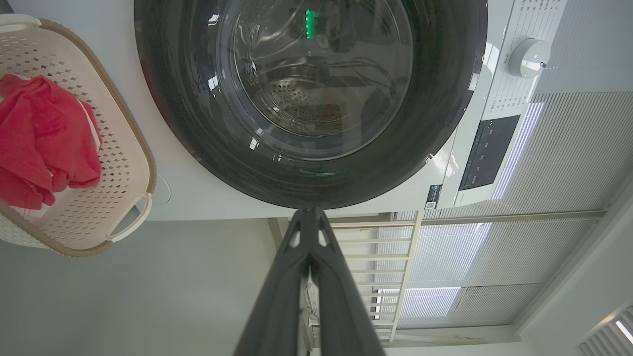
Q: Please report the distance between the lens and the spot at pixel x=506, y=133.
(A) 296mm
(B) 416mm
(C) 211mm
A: B
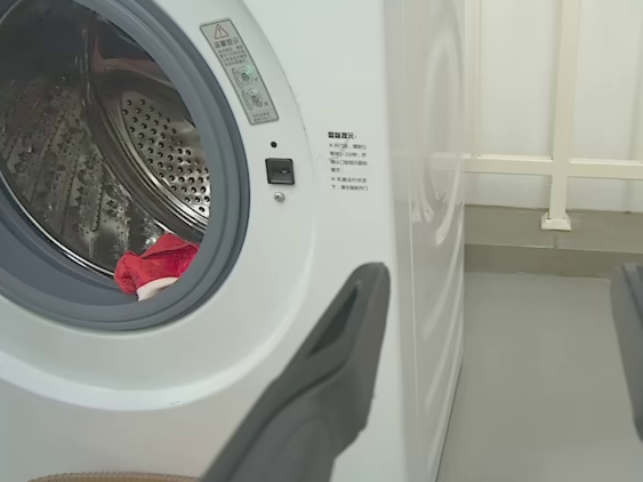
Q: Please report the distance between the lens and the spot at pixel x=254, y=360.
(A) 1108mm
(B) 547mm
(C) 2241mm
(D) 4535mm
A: B
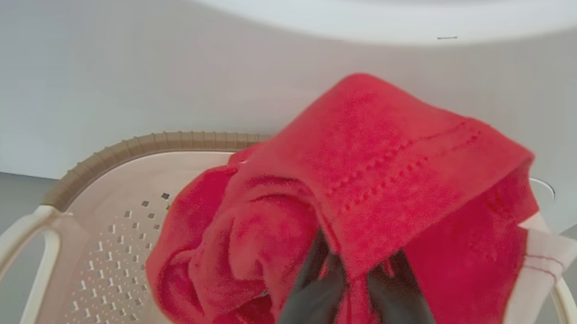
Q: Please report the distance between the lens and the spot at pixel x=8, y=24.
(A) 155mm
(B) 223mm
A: B
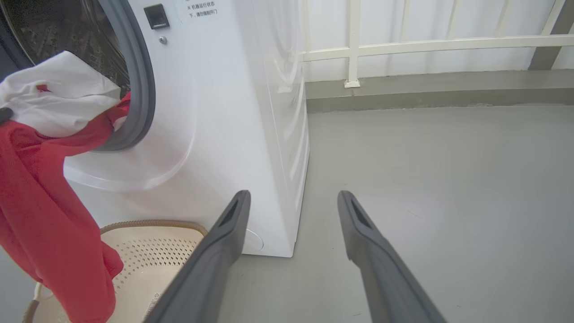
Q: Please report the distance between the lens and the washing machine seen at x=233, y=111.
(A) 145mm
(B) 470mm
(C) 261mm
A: C
